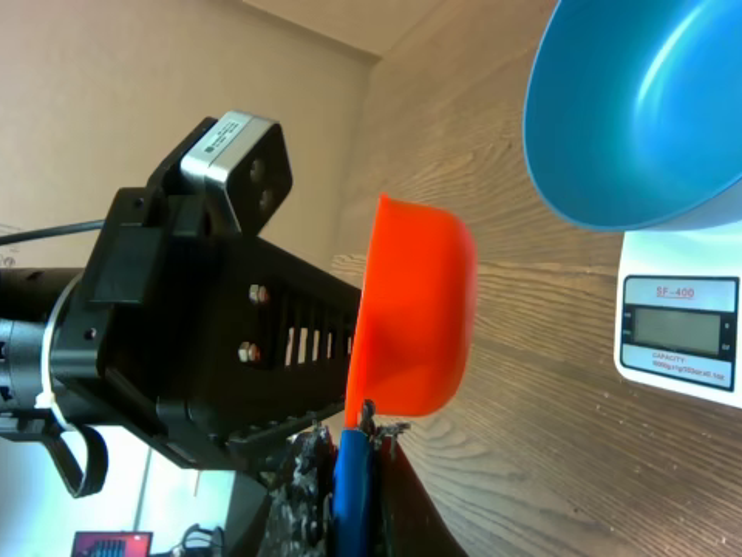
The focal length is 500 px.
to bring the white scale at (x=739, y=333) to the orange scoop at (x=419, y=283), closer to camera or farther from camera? closer
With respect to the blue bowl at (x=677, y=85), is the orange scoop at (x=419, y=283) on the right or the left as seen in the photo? left
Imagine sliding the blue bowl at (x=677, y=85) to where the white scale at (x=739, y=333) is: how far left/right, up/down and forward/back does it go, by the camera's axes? right 9 mm, then down 132 mm, then back 33 mm
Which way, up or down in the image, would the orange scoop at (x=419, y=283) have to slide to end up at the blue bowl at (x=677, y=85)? up
